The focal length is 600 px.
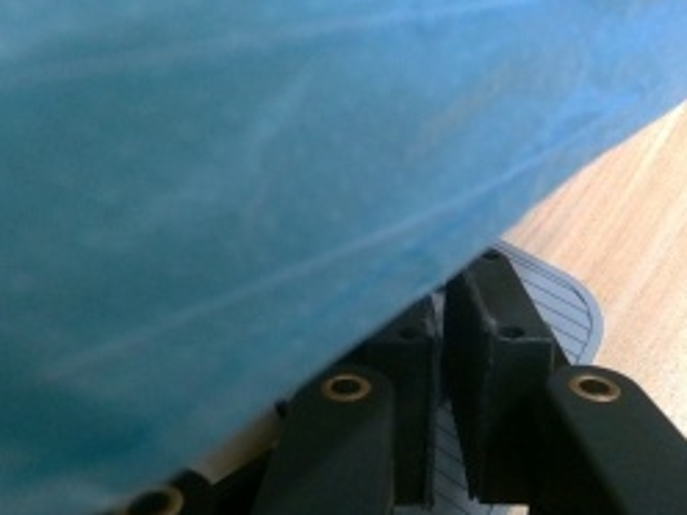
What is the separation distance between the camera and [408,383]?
0.251 feet

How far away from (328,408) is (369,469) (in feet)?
0.038

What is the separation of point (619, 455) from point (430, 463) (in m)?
0.029

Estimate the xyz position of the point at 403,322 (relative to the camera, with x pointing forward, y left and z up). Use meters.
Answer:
(0.081, -0.008, -0.009)

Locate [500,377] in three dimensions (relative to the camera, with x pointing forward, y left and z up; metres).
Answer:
(0.070, -0.019, -0.014)

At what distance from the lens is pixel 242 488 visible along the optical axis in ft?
0.205

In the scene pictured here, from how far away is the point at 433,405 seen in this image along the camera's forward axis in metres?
0.078

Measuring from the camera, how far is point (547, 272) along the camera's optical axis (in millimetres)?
128

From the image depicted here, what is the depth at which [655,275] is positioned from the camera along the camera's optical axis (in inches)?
5.02

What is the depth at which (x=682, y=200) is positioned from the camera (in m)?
0.138

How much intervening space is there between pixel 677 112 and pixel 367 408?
136 millimetres

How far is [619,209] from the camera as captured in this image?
0.139 metres

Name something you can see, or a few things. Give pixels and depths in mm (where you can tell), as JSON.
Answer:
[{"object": "blue liner bag", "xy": [137, 128]}, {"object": "ribbed grey pedal", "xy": [560, 308], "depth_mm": 123}]

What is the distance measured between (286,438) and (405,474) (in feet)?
0.080

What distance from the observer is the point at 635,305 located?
12.4 centimetres
